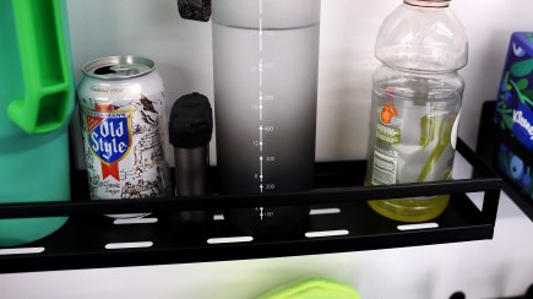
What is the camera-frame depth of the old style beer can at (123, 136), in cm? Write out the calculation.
Opposite edges: (117, 56), (130, 199)
True span parallel to the image plane ≈ 13.3 cm
Span in the image = √((130 - 117)² + (199 - 56)²) = 144 px
Focal length ≈ 480 px
Distance = focal length × true span / span in the image = 480 × 13.3 / 144 = 44.3 cm
